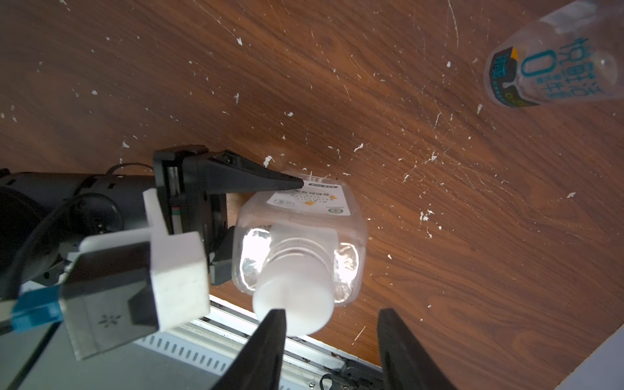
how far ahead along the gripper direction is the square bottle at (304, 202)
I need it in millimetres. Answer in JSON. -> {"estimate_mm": 83}
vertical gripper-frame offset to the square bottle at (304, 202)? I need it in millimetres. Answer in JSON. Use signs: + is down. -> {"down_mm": -10}
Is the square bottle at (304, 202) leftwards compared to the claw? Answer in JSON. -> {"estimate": true}
